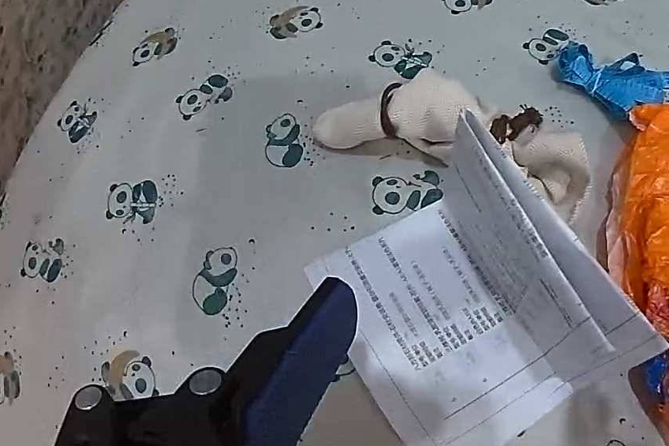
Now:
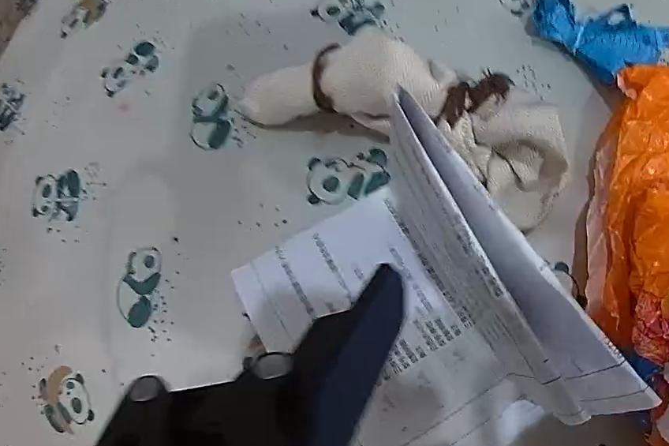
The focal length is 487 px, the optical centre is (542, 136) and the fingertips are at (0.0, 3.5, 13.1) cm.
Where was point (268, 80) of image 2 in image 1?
[337, 112]
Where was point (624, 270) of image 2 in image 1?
[638, 265]
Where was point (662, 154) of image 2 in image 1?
[667, 173]
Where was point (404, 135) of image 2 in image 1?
[467, 147]
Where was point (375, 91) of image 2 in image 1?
[434, 120]
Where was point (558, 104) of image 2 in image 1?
[582, 133]
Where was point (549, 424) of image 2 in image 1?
[578, 399]
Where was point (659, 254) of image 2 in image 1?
[667, 250]
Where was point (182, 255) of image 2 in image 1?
[258, 254]
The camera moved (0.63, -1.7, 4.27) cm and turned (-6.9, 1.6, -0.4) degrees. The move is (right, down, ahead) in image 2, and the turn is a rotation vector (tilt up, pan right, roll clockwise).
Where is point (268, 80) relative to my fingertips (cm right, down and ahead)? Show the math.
Same point in image 1: (337, 112)
Lens distortion: too large to triangulate
Depth ≈ 17.6 cm
Right of the camera ≈ -11.2 cm
Down from the camera ≈ -2.3 cm
From the fingertips = (right, down, depth) - fingertips = (-11.2, -2.3, 17.6) - (0.0, 3.5, 13.1) = (-11.2, -5.8, 4.5) cm
Between the fingers? no
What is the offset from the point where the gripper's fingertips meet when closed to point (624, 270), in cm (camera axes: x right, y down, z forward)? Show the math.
Same point in image 1: (638, 265)
Lens distortion: small
Without the rotation = (638, 265) rotated by (6.9, -1.6, 0.4) degrees = (621, 204)
Disparity in y = 204 - 270 = -66 px
Pixels from centre = 204 - 136 = 68 px
Depth = (focal length × move down - pixels from centre × move ahead) / disparity = (487 × (-1.7) - 68 × 4.27) / (-66) = (-827.9 - 290.36) / (-66) = -1118.26 / (-66) = 16.9 cm
Right of the camera ≈ 3.0 cm
Down from the camera ≈ 4.8 cm
From the fingertips = (right, down, depth) - fingertips = (3.0, 4.8, 16.9) - (0.0, 3.5, 13.1) = (3.0, 1.3, 3.8) cm
Between the fingers? no
